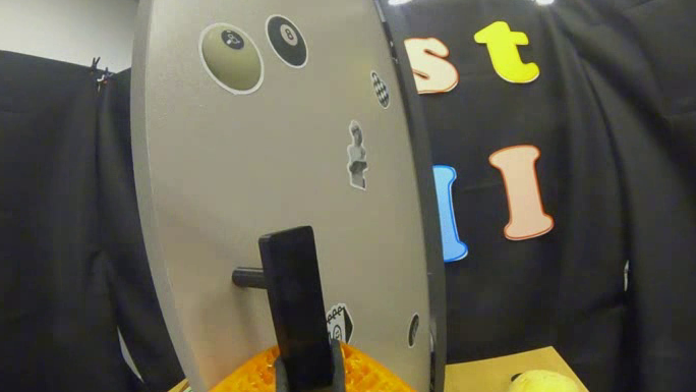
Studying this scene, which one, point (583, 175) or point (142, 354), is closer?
point (583, 175)

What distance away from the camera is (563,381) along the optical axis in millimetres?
116

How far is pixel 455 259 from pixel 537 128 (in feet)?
0.454

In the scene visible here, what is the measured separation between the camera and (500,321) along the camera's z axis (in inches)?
8.98

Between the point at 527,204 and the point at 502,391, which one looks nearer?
the point at 502,391

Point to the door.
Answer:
(283,173)

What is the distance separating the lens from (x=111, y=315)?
328 mm

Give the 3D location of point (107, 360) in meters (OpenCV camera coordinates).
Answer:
(-0.335, 0.264, 0.307)

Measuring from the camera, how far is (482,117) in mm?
237

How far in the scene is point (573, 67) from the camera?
0.710 ft

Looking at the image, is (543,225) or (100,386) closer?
(543,225)

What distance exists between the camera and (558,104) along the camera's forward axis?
0.745 ft

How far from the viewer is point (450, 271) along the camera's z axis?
0.765ft

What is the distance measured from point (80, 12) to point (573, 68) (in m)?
0.769

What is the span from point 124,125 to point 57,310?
0.305 m

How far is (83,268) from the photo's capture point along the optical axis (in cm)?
32.6

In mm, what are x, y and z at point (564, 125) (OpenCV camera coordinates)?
(184, -69, 225)

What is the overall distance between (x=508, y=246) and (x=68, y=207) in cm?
51.1
